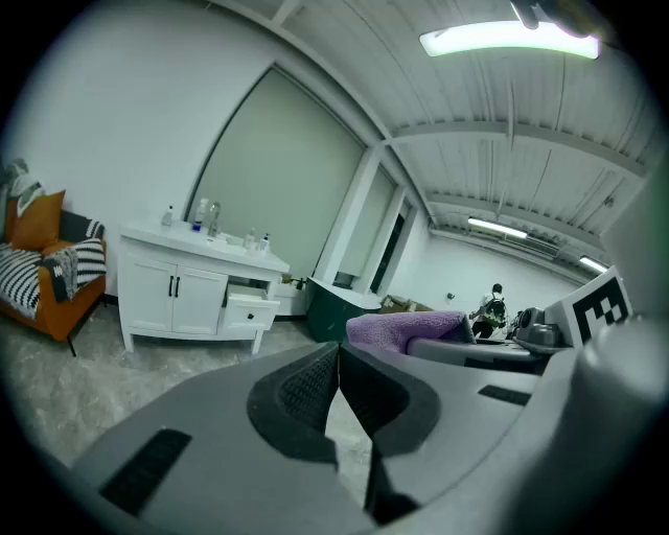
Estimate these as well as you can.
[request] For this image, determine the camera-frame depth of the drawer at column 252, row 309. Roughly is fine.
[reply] Somewhere near 78 centimetres.
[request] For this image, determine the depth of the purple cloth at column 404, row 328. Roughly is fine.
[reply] Somewhere near 13 centimetres.
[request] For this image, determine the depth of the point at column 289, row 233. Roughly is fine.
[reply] Somewhere near 171 centimetres.
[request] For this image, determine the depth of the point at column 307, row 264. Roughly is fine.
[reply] Somewhere near 204 centimetres.
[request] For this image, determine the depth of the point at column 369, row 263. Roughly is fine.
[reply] Somewhere near 277 centimetres.
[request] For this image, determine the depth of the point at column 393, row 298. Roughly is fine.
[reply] Somewhere near 307 centimetres.
